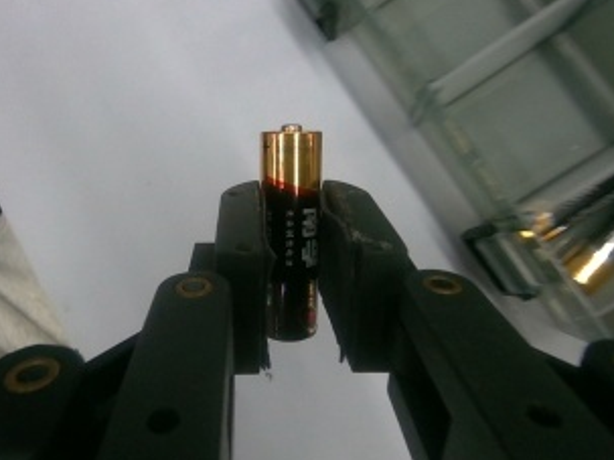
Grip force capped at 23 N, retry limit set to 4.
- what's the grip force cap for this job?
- 23 N
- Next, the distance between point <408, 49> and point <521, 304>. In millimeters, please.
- Around 107 mm.
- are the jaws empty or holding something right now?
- The jaws are holding a battery.
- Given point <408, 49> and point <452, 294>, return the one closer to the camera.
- Point <452, 294> is in front.
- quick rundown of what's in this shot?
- A dark two-fingered gripper holds a black and gold battery over a pale surface, with a clear compartmented container at the right and a bit of off-white material at the left edge.
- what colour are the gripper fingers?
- The gripper fingers are black or very dark grey.
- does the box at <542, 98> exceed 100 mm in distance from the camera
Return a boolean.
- true
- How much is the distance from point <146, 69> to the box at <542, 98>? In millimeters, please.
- Somewhere around 161 mm.
